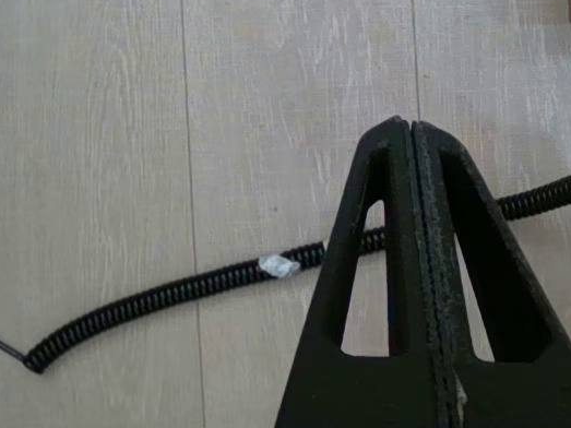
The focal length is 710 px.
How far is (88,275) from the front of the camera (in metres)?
0.551

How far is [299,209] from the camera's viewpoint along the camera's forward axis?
0.541 metres

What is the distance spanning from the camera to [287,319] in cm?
55.0

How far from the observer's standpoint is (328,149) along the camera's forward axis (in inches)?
21.13

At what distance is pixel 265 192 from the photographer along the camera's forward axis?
1.779ft

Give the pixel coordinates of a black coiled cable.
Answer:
(259, 275)

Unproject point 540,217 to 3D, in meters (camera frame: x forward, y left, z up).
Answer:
(0.536, -0.195, -0.002)

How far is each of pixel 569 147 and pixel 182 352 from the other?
13.12 inches

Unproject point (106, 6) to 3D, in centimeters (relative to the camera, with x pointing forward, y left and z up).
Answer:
(54.7, 13.7, 16.0)

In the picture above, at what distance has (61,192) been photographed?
558 millimetres

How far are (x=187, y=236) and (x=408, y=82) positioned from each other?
0.667 feet

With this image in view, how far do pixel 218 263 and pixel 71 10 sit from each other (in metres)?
0.223

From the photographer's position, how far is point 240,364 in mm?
555

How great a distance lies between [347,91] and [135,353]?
0.255m

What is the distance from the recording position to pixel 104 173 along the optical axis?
55.3 centimetres
